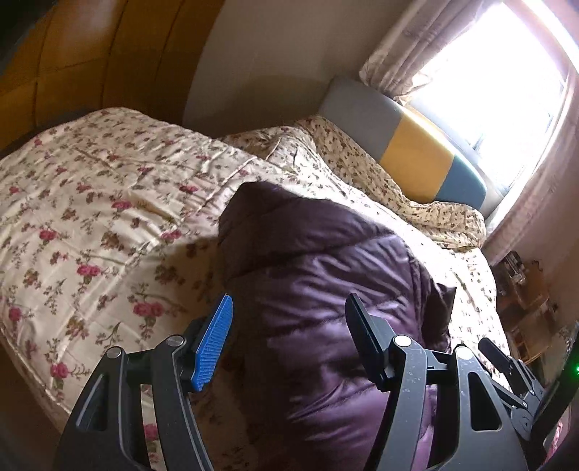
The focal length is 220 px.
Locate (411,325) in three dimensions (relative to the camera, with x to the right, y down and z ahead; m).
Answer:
(0.115, 0.077, 0.178)

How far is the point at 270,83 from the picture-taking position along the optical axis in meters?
1.130

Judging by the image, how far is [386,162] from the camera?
3.120 ft

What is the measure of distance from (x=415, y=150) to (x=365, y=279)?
1.034 m

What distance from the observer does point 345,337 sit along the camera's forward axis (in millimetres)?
144

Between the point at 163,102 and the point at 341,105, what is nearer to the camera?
the point at 341,105

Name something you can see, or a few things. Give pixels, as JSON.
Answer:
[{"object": "bright window", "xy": [499, 83]}, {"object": "floral quilt", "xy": [91, 225]}]

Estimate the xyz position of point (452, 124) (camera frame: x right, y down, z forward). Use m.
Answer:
(1.069, -0.777, 1.020)

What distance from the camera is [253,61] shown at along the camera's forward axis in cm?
105.5

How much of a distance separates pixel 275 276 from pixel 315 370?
0.265ft

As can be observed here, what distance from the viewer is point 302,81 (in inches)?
42.73

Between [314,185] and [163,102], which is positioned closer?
[314,185]

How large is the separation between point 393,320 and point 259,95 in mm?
1458

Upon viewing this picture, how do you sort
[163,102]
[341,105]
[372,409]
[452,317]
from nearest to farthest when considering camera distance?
[372,409]
[452,317]
[341,105]
[163,102]

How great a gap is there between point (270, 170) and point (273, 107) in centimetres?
104.2

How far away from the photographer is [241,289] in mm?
183

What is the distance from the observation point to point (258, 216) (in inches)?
8.48

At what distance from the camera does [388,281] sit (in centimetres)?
19.2
